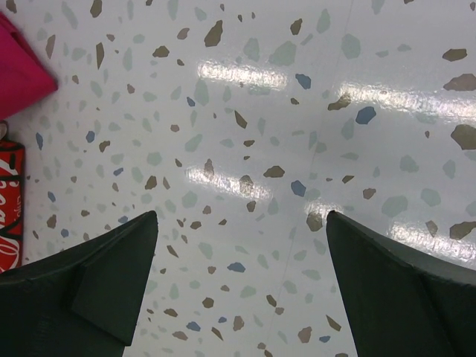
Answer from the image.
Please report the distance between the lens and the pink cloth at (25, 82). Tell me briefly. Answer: That's 32.9 centimetres.
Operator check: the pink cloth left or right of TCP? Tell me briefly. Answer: Left, as far as I can tell.
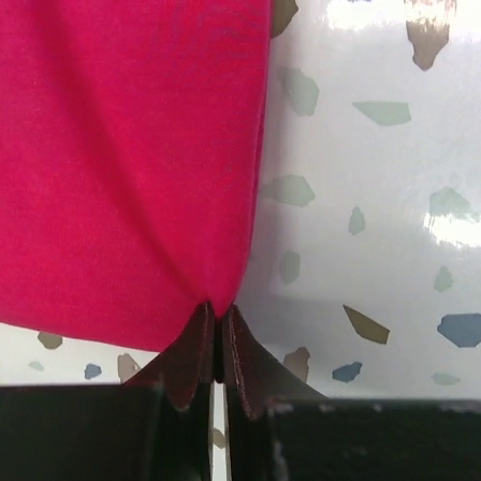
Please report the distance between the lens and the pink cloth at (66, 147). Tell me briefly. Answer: That's 14.0 centimetres.
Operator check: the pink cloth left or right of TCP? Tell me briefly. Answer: Left, as far as I can tell.
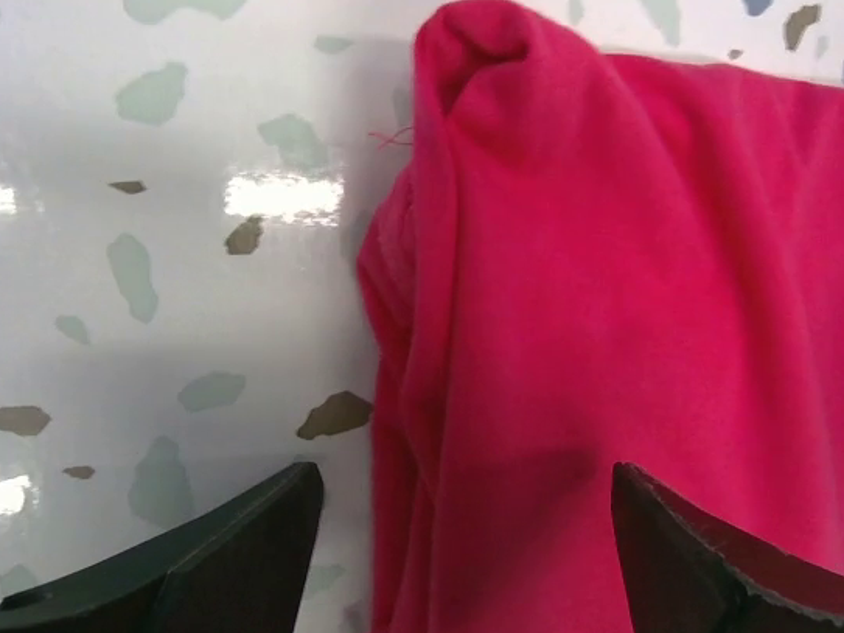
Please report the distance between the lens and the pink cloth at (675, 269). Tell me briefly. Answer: That's 16.1 centimetres.
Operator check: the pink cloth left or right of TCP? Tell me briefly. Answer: Right, as far as I can tell.
